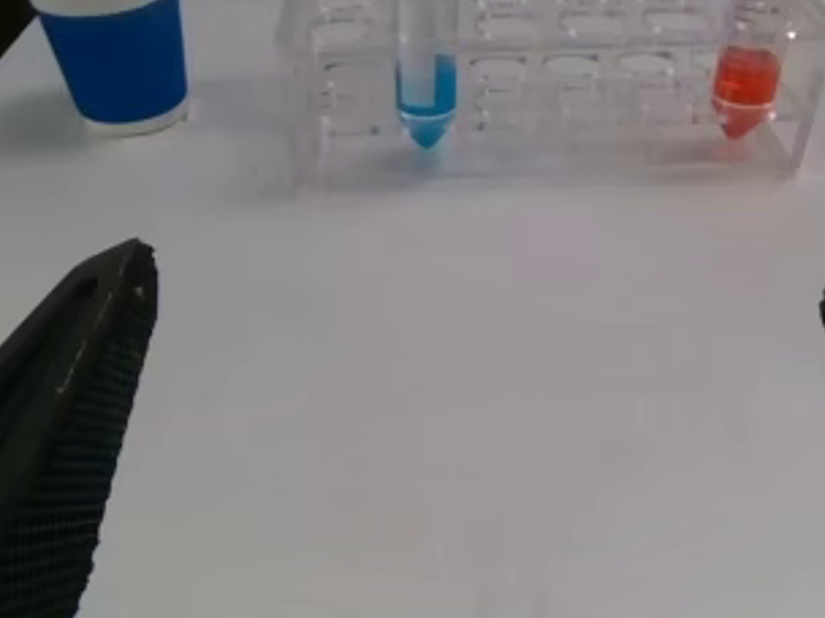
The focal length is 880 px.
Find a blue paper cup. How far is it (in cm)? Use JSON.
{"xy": [131, 82], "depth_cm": 43.8}
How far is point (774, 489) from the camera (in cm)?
27.7
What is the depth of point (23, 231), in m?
0.398
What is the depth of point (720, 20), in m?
0.403
